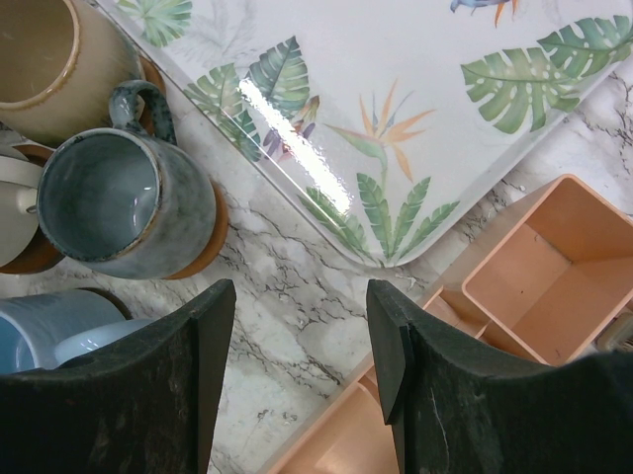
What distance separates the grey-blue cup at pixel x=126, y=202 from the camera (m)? The grey-blue cup at pixel x=126, y=202 is at a depth of 0.290 m.
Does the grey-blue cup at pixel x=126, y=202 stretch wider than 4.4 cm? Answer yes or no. yes
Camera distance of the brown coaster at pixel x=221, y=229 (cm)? Seen from the camera, the brown coaster at pixel x=221, y=229 lies at a depth of 29.8 cm.
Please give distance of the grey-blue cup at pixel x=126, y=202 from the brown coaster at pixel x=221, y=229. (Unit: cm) The brown coaster at pixel x=221, y=229 lies at a distance from the grey-blue cup at pixel x=126, y=202 of about 7.3 cm.
